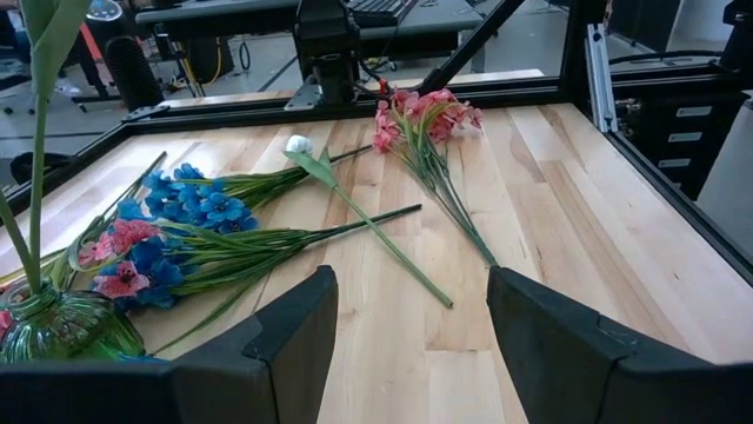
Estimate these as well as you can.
[request] Suppose the white flower @ (299, 143) and the stem @ (414, 270) trade spots. Would the white flower @ (299, 143) then be the one farther right in the image?
[reply] yes
[request] Tracing a straight line with your finger from the green vase @ (68, 325) toward the white flower @ (299, 143), do you move left or right?
[reply] right
[request] Would a gripper starting at the left edge of the image have less or more risk of hitting the green vase @ (68, 325) than one at the right edge?
[reply] more
[request] Ranking the objects by how close they appear to the image's bottom edge, closest first, does the white flower @ (299, 143) rank above the green vase @ (68, 325)?
[reply] no
[request] If the photo is trimmed a little at a time from the top, which of the white flower @ (299, 143) or the stem @ (414, 270) gets cut off first?
[reply] the white flower
